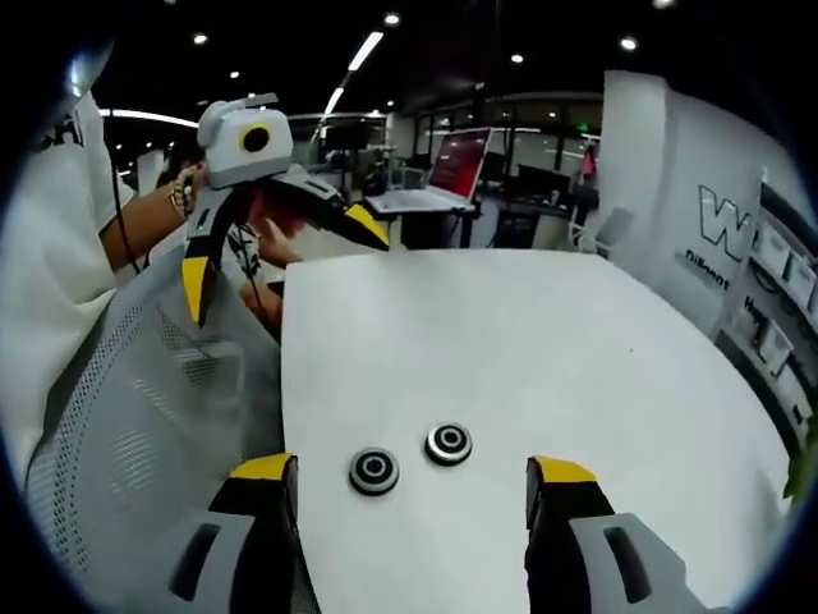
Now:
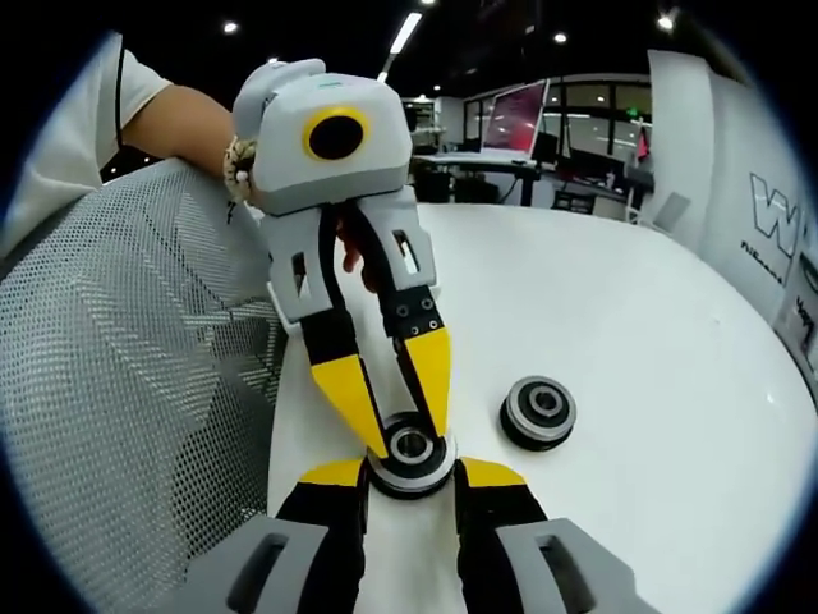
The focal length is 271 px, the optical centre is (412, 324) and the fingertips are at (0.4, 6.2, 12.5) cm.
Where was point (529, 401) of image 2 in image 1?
[440, 437]
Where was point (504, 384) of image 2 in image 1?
[427, 424]
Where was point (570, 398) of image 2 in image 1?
[468, 434]
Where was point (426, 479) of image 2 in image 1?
[383, 484]
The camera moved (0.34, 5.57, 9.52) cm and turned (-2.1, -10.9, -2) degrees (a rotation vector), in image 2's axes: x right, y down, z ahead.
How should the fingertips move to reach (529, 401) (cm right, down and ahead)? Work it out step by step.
Match in image 1: (440, 437)
Lens distortion: too large to triangulate
Estimated depth ≈ 13.1 cm
Right of the camera ≈ 6.3 cm
Down from the camera ≈ 4.1 cm
From the fingertips = (right, down, depth) - fingertips = (6.3, 4.1, 13.1) - (0.4, 6.2, 12.5) = (5.9, -2.1, 0.6) cm
If I closed now, would that point be between the fingertips? no
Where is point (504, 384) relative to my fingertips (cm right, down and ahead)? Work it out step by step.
Match in image 1: (427, 424)
Lens distortion: too large to triangulate
Estimated depth ≈ 16.6 cm
Right of the camera ≈ 6.0 cm
Down from the camera ≈ 3.9 cm
From the fingertips = (right, down, depth) - fingertips = (6.0, 3.9, 16.6) - (0.4, 6.2, 12.5) = (5.6, -2.3, 4.1) cm
If I closed now, would that point be between the fingertips? no
